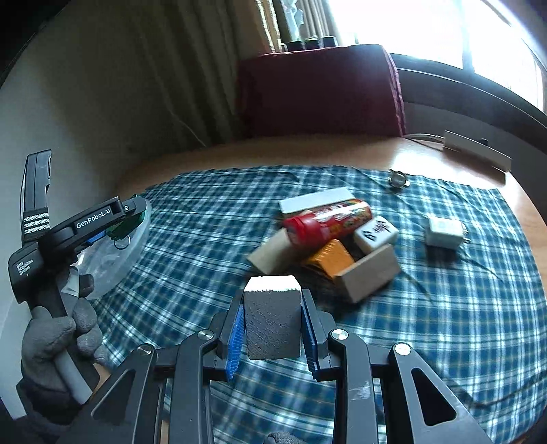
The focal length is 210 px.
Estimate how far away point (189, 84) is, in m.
0.574
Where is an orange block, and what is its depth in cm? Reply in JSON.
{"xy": [330, 261], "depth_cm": 17.5}
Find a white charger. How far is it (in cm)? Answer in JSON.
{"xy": [443, 232], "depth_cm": 16.6}
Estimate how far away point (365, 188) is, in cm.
27.1
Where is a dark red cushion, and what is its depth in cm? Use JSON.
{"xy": [321, 89], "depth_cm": 40.8}
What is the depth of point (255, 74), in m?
0.457
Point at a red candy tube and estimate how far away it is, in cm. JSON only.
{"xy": [328, 222], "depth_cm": 18.7}
